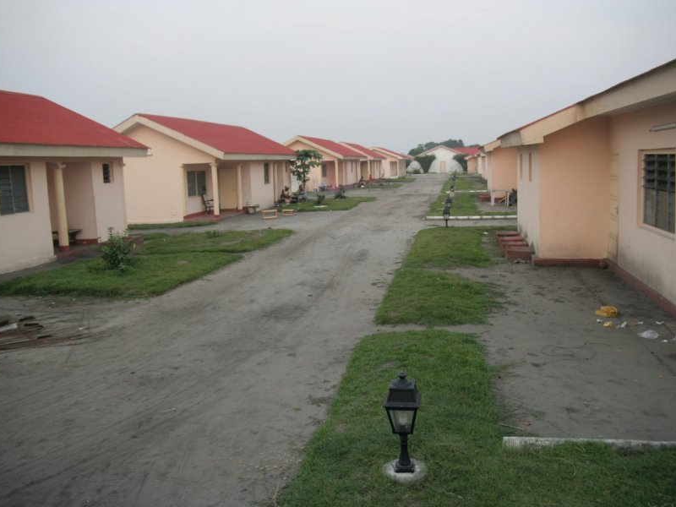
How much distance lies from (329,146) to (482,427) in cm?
4464

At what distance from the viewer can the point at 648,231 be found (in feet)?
33.2

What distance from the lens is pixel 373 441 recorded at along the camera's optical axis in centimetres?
507

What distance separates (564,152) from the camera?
502 inches

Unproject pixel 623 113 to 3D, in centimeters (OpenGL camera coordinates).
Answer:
(534, 262, -1149)

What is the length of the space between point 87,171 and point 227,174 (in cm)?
1184

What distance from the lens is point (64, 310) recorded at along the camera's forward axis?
35.5ft

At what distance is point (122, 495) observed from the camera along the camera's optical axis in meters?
4.59

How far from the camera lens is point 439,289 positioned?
10.9 m

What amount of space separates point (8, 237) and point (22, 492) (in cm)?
1072

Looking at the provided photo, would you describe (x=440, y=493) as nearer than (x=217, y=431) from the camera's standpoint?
Yes

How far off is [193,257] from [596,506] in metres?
13.0

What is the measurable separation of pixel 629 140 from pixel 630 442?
311 inches

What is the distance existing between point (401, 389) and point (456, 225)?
17.5m

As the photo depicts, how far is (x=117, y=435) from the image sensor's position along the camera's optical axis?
5.70m

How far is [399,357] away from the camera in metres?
7.21

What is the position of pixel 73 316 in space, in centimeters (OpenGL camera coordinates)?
(-447, -106, -1041)

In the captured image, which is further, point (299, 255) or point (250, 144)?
point (250, 144)

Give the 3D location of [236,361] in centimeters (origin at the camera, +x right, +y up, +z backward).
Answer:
(-129, -137, -782)

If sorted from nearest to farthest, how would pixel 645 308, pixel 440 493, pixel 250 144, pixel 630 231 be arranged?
pixel 440 493
pixel 645 308
pixel 630 231
pixel 250 144

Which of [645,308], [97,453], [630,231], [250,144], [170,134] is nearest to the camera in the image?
[97,453]

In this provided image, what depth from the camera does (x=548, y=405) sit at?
583cm

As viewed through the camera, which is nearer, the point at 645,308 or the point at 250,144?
the point at 645,308
